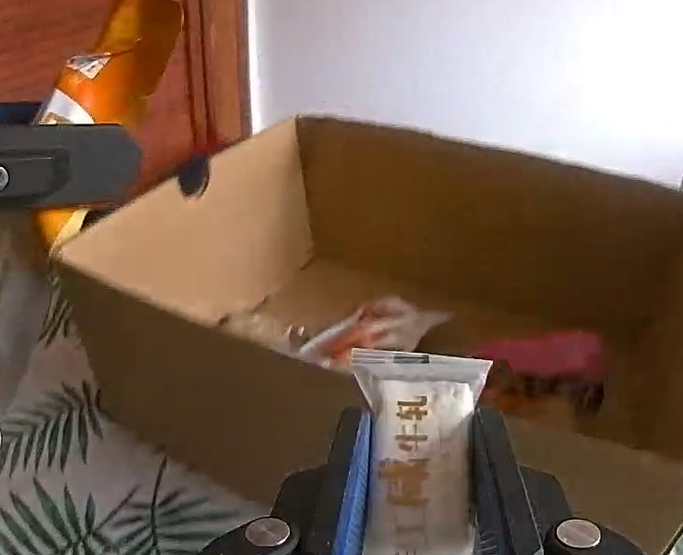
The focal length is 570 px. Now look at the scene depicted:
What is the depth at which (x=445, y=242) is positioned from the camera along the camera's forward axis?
1.364 ft

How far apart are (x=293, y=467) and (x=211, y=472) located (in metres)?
0.076

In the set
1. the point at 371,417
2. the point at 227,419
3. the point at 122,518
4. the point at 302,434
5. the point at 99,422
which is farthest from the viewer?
the point at 99,422

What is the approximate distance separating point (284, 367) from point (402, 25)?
6.676 ft

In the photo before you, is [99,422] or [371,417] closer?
[371,417]

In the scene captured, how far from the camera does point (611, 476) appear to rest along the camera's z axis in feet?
0.522

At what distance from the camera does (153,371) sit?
0.853 feet

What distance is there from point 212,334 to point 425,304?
24.0cm

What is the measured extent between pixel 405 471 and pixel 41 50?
104.0cm

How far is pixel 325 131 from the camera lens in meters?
0.425

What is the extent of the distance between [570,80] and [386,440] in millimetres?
1997

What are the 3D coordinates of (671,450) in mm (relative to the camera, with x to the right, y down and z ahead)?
(137, 74, 204)

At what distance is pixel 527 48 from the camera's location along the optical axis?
181.3 centimetres

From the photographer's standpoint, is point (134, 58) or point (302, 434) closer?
point (134, 58)

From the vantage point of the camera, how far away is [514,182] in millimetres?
368

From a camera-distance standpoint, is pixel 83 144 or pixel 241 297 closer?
pixel 83 144

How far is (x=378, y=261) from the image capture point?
456mm

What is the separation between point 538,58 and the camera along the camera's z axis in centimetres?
181.2

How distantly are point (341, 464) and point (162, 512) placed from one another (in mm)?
226

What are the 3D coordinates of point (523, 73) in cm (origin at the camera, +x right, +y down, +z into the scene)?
(63.2, -72.9, 186.6)

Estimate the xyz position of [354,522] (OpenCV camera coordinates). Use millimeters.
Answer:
(1, 41, 91)

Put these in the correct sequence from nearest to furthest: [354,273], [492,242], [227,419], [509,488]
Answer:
[509,488] < [227,419] < [492,242] < [354,273]

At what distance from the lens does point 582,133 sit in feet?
6.146
